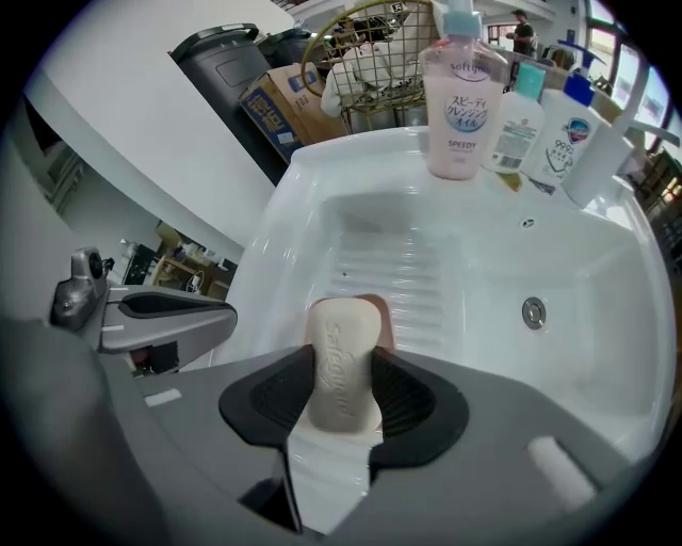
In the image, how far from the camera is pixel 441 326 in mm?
145

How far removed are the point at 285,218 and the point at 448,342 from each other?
0.237 metres

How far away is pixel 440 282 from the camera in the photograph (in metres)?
0.167

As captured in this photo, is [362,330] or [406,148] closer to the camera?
[362,330]

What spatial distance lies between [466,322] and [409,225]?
136 millimetres

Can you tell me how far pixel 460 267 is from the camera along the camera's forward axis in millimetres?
169

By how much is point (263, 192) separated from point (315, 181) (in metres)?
0.332

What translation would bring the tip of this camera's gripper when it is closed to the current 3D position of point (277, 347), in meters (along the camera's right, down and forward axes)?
(-0.062, 0.027, 0.046)

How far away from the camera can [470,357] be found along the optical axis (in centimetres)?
12.5

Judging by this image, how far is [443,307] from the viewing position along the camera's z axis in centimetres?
15.3

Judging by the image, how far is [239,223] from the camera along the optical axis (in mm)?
383

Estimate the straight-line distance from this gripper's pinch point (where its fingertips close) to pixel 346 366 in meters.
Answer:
0.017

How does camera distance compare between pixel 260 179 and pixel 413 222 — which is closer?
pixel 413 222

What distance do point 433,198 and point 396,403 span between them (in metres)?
0.202

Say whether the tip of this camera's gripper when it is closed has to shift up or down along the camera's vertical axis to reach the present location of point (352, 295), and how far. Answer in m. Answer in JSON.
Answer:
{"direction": "up", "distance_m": 0.023}

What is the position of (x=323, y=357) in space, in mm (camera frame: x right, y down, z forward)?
(-14, 60, 103)

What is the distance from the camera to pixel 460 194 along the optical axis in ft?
0.506

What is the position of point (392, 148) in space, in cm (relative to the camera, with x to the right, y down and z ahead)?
(6.9, -17.0, 18.8)

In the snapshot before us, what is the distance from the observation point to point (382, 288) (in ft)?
0.597

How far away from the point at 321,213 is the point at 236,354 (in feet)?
0.645

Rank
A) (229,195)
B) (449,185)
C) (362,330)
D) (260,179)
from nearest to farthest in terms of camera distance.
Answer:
(362,330)
(449,185)
(229,195)
(260,179)

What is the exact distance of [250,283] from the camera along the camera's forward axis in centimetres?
16.8

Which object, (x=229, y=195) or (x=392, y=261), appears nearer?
(x=392, y=261)

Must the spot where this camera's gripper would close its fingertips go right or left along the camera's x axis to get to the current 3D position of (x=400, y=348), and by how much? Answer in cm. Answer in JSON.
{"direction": "right", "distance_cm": 6.4}

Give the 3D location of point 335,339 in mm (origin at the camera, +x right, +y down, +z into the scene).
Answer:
(-6, 47, 104)

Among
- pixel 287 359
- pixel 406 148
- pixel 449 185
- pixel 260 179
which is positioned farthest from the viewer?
pixel 260 179

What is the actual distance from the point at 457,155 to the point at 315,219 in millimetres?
181
